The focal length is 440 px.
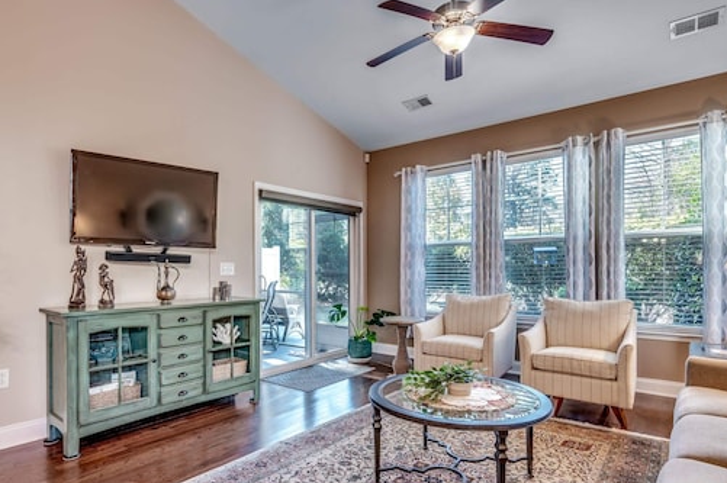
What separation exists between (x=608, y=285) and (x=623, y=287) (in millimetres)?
128

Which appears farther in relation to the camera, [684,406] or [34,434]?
[34,434]

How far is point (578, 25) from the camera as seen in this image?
355 cm

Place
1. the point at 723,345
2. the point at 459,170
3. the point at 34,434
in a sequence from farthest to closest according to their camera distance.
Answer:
the point at 459,170, the point at 723,345, the point at 34,434

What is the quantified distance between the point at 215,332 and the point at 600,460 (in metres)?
2.77

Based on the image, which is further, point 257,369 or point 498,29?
point 257,369

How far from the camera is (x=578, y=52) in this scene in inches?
152

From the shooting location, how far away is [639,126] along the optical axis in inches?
169

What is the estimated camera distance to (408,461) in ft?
8.44

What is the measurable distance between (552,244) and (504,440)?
10.3 ft

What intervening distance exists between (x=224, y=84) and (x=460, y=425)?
3.61 m

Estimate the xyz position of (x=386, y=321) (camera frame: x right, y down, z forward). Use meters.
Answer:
(0.24, 0.86, 4.75)

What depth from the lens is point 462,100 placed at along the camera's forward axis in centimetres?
468

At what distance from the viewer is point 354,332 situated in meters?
5.64

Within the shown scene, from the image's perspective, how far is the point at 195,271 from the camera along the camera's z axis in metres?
3.81

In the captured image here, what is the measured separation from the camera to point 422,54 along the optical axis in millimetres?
3987

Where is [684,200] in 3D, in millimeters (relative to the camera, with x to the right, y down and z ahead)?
(2753, -340, 4111)

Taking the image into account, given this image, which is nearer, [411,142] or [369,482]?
[369,482]

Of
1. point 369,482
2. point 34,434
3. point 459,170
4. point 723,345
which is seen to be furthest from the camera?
point 459,170

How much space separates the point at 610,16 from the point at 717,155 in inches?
59.1

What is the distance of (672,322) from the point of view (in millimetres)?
4111

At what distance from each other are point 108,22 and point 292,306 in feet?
10.3

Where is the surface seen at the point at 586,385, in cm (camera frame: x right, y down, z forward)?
(161, 105, 332)
